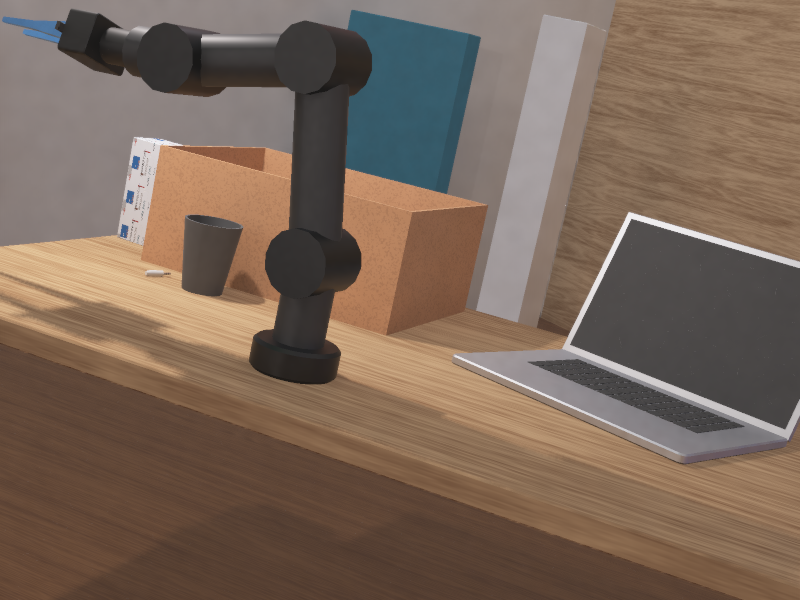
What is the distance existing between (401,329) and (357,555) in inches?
43.85

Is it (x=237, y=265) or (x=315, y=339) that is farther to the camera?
(x=237, y=265)

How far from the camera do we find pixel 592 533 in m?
1.141

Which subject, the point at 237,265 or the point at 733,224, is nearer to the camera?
the point at 237,265

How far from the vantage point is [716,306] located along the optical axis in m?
1.651

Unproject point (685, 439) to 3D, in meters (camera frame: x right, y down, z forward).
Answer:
(0.326, 0.159, 1.426)

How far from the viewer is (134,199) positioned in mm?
1922

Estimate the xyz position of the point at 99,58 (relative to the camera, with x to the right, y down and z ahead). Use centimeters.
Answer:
(-35.0, -28.1, 145.6)

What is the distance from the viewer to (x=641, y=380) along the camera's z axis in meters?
1.676

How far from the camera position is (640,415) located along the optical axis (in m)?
1.490

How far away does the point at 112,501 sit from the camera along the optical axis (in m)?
2.712

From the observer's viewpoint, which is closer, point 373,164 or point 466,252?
point 466,252

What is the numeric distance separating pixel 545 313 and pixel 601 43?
5.005 feet

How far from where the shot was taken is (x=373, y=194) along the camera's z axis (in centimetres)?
198.3

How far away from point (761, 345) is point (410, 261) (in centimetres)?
46.8

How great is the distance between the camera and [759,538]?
1.178m

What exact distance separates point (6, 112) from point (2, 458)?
184.4 centimetres
